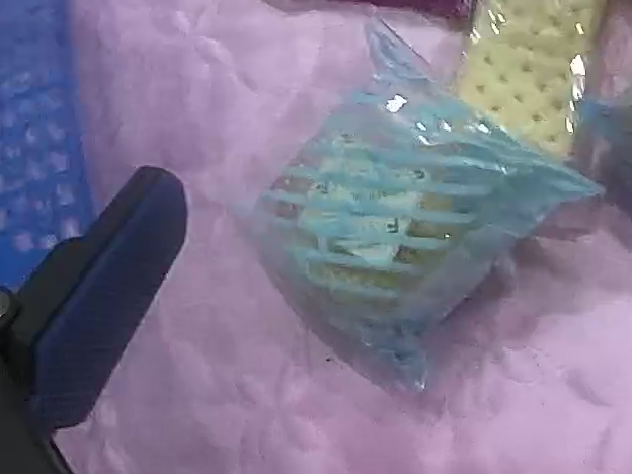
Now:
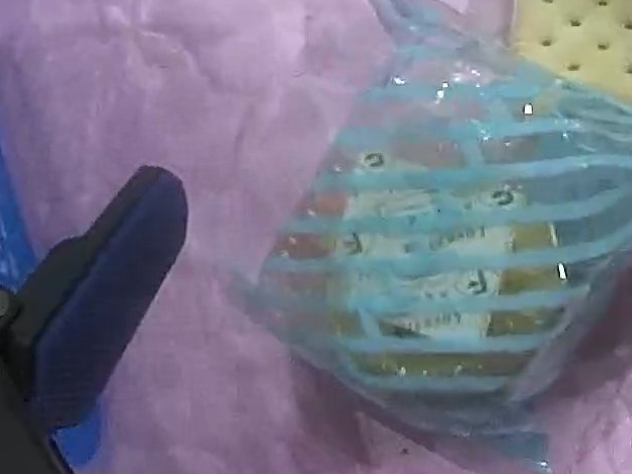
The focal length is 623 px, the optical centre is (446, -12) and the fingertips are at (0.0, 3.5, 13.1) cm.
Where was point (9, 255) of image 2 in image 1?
[65, 180]
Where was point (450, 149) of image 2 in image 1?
[394, 139]
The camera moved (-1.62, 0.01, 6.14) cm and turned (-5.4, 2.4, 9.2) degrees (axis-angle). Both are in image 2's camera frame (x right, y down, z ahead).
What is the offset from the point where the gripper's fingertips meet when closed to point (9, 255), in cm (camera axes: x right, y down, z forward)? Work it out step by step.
Match in image 1: (65, 180)
Lens distortion: too large to triangulate
Depth ≈ 12.0 cm
Right of the camera ≈ -11.3 cm
Down from the camera ≈ 6.9 cm
From the fingertips = (right, down, depth) - fingertips = (-11.3, 6.9, 12.0) - (0.0, 3.5, 13.1) = (-11.3, 3.4, -1.1) cm
If I closed now, would that point be between the fingertips? no
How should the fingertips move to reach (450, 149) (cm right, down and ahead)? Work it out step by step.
Match in image 1: (394, 139)
Lens distortion: small
Without the rotation = (394, 139) rotated by (5.4, -2.4, -9.2) degrees = (389, 87)
Shift in y = 87 - 149 = -62 px
Pixels from centre = 87 - (-12) = 99 px
Depth = (focal length × move down - pixels from centre × move ahead) / shift = (623 × 0.01 - 99 × 6.14) / (-62) = (6.23 - 607.86) / (-62) = -601.63 / (-62) = 9.7 cm
Right of the camera = (x - centre x) × depth / focal length = (450 - 446) × 9.7 / 623 = 0.1 cm
Down from the camera = (y - centre y) × depth / focal length = (149 - (-12)) × 9.7 / 623 = 2.5 cm
From the fingertips = (right, down, depth) - fingertips = (0.1, 2.5, 9.7) - (0.0, 3.5, 13.1) = (0.1, -1.0, -3.4) cm
If I closed now, would that point be between the fingertips? maybe
